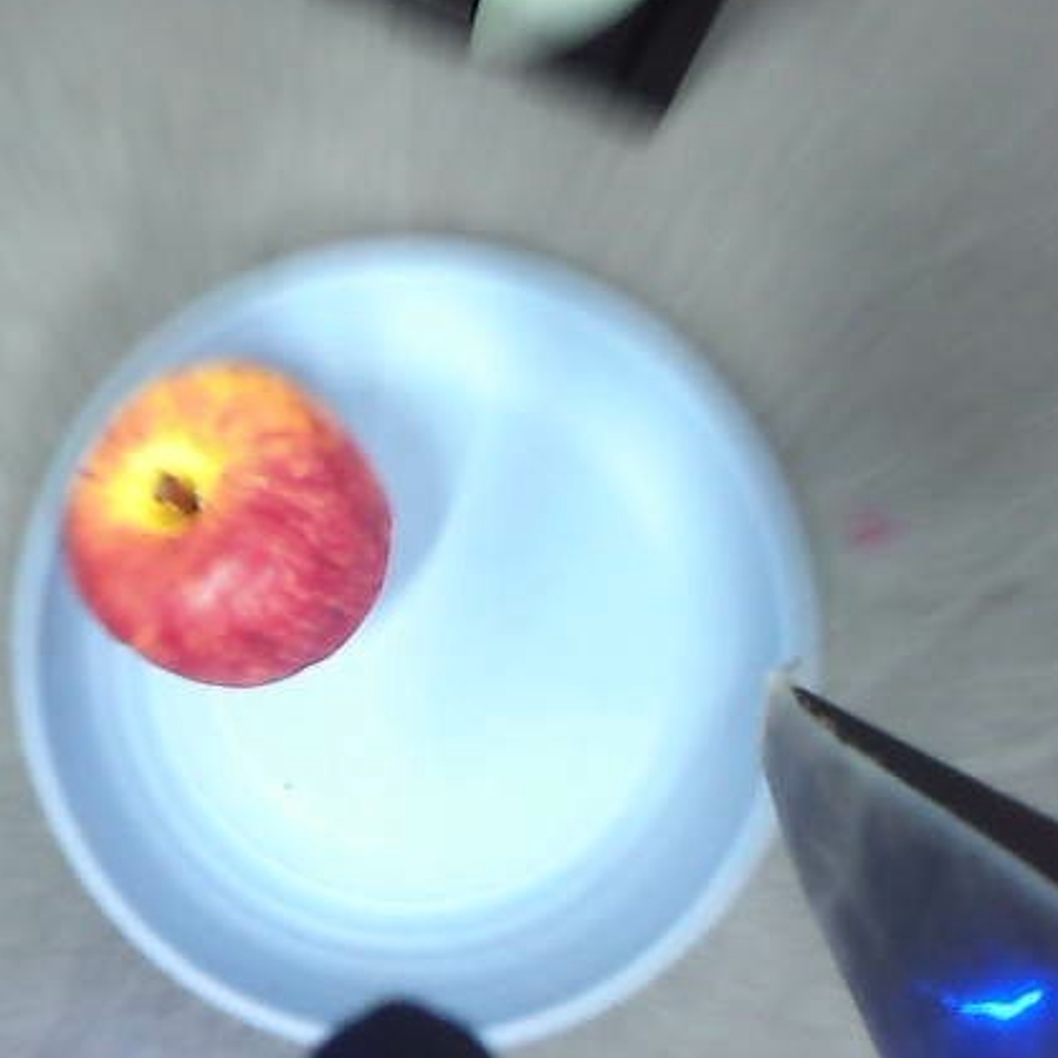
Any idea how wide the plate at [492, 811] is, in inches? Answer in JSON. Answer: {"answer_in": 8.4}
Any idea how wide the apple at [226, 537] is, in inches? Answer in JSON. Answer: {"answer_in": 2.9}
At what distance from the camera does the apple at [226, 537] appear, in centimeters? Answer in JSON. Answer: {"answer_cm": 24.9}
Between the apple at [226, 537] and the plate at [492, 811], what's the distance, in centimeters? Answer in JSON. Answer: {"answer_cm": 11.6}
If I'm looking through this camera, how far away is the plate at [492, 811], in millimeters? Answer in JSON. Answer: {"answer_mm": 309}
